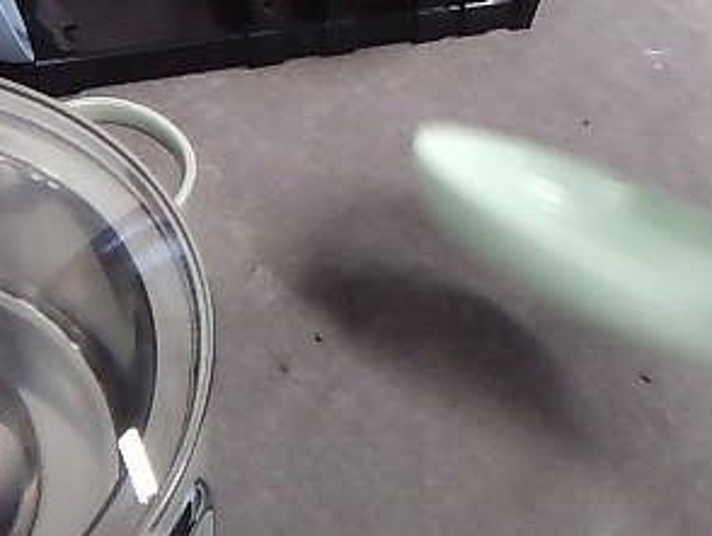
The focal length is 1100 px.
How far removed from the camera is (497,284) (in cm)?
58.0

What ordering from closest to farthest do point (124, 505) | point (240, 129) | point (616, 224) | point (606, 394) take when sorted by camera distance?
point (124, 505) → point (616, 224) → point (606, 394) → point (240, 129)

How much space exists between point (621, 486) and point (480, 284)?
12.3cm

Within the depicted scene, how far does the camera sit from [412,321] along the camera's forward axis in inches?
21.75

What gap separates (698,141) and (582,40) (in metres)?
0.109

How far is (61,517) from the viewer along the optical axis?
0.418 metres

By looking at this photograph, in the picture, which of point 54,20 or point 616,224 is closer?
point 616,224

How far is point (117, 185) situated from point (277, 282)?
0.538ft

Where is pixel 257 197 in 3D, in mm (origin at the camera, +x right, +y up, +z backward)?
(-53, 38, -588)

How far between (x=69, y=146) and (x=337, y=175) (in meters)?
0.225

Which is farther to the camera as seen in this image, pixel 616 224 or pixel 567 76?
pixel 567 76

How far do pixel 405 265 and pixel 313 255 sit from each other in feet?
0.159

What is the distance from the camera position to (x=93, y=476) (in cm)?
42.5

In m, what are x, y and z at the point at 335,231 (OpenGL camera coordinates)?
(-0.011, 0.019, -0.582)

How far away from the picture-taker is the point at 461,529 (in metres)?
0.485

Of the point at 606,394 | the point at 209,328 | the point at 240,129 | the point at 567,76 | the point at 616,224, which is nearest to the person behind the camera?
the point at 209,328

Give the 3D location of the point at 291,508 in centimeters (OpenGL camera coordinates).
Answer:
(-2.7, -10.0, -47.6)

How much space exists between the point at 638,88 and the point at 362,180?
221 mm

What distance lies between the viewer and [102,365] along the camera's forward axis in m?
0.439

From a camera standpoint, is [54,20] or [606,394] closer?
[606,394]

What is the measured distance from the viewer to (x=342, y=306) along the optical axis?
1.806 ft

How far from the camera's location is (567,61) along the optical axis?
719 mm

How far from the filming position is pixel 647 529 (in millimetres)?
502
